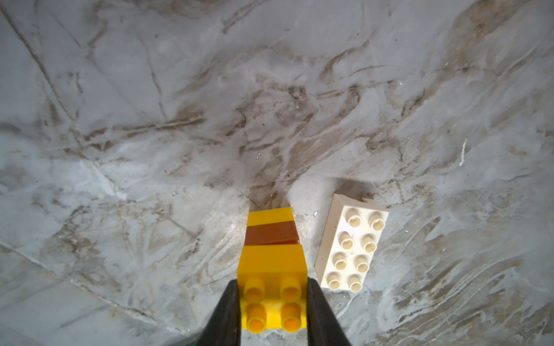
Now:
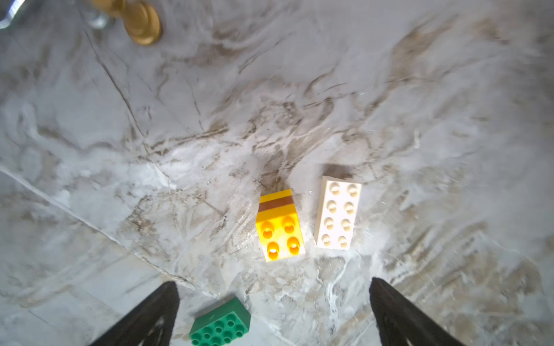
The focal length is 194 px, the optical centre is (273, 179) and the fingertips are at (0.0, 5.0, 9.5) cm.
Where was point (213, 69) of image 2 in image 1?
[183, 20]
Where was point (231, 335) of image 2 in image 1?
out of view
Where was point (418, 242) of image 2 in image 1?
[439, 278]
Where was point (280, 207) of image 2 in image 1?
[278, 246]
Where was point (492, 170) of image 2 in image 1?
[544, 198]
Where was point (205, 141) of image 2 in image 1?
[168, 134]
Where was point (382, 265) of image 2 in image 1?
[393, 302]
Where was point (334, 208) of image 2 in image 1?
[348, 241]
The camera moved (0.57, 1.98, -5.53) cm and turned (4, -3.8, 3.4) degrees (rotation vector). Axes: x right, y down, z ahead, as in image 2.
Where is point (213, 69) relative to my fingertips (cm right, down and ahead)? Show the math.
Match in image 1: (183, 20)
Lens distortion: small
Without the rotation = (183, 20) rotated by (-4, 3.8, -3.4) degrees = (194, 50)
Disparity in x = 194 − 213 = -19 px
Pixels from centre = 194 − 273 = -79 px
Depth = (focal length × move right − pixels from centre × move ahead) ÷ disparity = (194 × 0.57 − (-79) × (-5.53)) ÷ (-19) = (110.58 − 436.87) ÷ (-19) = -326.29 ÷ (-19) = 17.2 cm
Right of the camera ≈ -5.3 cm
Down from the camera ≈ -9.2 cm
From the fingertips = (right, down, depth) − fingertips = (-5.3, -9.2, 17.2) − (0.0, 5.0, 9.5) = (-5.3, -14.2, 7.7) cm
Is that point where the fingertips would close? no
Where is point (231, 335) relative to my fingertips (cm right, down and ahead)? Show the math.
Match in image 1: out of view, so can't triangulate
Depth by eye ≈ 21.8 cm
Right of the camera ≈ -4.7 cm
Down from the camera ≈ 16.4 cm
From the fingertips = (right, down, depth) − fingertips = (-4.7, 16.4, 21.8) − (0.0, 5.0, 9.5) = (-4.7, 11.4, 12.3) cm
Is that point where the fingertips would close? no
